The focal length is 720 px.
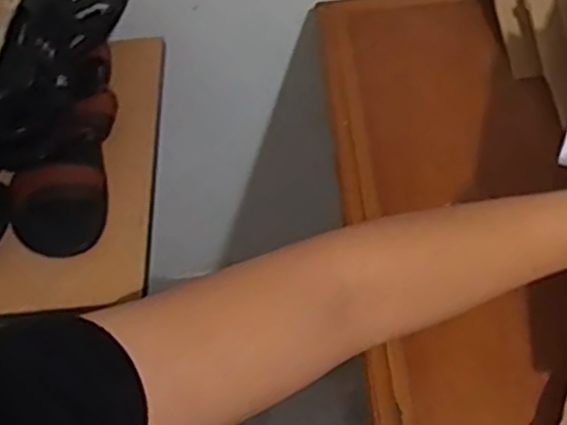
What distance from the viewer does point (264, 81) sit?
114.4 cm

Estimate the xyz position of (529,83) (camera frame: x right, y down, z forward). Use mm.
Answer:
(295, -154, 846)

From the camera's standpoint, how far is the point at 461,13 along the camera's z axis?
36.13 inches

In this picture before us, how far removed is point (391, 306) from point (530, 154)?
0.472 m

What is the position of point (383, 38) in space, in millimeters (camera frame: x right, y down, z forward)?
(129, -224, 913)

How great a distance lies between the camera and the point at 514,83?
0.845 m

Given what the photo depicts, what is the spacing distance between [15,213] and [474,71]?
55.4 centimetres

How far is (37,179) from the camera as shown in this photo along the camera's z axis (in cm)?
81.1

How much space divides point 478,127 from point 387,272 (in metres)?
0.465

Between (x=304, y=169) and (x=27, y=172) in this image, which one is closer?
(x=27, y=172)

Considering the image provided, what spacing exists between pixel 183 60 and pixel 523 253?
29.20 inches

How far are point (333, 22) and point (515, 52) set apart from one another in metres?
0.244

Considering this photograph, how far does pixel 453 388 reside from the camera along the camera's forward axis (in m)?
0.653

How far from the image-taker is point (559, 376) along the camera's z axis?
642mm

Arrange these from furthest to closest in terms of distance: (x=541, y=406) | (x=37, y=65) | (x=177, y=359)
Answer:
1. (x=37, y=65)
2. (x=541, y=406)
3. (x=177, y=359)

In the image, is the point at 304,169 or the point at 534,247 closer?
the point at 534,247

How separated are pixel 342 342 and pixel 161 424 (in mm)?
119

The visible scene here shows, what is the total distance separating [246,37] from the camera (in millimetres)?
1071

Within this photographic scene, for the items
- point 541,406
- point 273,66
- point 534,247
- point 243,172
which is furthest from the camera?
point 243,172

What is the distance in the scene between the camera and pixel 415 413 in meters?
0.644

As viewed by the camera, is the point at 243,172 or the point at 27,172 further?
the point at 243,172

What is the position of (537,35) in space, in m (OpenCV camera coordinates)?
(0.304, -0.211, 0.840)

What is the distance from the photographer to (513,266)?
41.8cm
